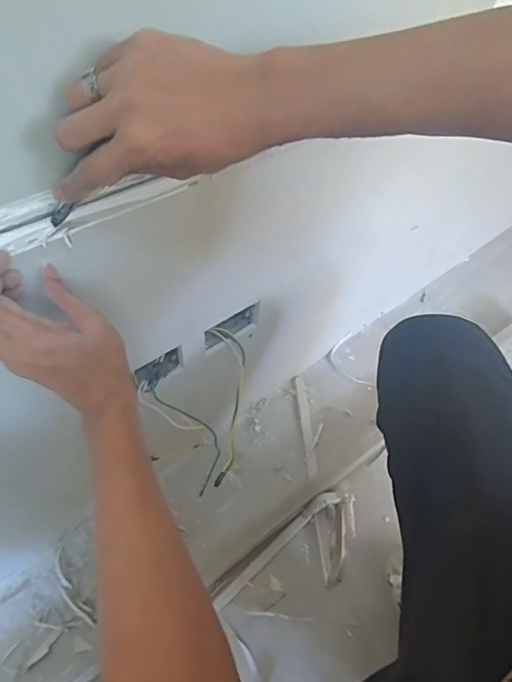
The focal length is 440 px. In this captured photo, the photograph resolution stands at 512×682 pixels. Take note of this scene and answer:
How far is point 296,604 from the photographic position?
71.2 centimetres

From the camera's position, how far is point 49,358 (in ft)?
1.159

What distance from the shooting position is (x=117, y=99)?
0.282 meters

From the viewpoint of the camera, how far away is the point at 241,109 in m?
0.297

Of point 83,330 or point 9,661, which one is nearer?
point 83,330

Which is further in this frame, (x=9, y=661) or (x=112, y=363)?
(x=9, y=661)

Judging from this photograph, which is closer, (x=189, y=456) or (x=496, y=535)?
(x=496, y=535)

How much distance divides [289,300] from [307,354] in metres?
0.152

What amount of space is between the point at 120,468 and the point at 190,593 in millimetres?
106

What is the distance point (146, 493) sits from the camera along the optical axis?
13.93 inches

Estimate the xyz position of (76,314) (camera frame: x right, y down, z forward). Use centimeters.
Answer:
(-15.5, -2.3, 38.2)

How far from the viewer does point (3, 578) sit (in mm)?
694

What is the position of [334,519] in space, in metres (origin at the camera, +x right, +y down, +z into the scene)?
(0.139, 0.316, 0.783)

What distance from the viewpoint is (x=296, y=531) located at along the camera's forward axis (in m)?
0.774

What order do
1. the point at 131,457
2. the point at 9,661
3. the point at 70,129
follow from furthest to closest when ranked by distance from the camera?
the point at 9,661 > the point at 131,457 > the point at 70,129

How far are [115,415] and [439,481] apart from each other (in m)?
0.363

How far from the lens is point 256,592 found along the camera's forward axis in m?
0.715

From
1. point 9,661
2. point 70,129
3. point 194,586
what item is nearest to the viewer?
point 70,129

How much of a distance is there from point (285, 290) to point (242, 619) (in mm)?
584

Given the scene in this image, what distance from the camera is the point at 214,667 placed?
0.948 ft

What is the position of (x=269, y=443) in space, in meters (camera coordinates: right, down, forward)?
(0.026, 0.201, 0.870)

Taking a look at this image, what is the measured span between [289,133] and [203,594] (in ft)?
1.127
